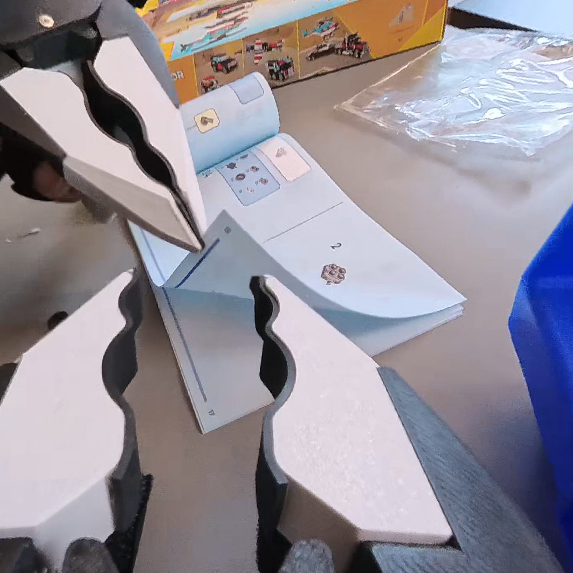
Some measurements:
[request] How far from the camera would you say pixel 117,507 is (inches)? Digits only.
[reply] 2.6
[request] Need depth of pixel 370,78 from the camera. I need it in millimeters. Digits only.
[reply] 365
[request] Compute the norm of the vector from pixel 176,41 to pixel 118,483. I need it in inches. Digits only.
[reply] 16.1
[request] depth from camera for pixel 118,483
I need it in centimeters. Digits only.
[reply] 6.4
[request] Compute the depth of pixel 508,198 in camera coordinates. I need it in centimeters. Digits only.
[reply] 25.3
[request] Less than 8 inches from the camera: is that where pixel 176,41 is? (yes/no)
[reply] no
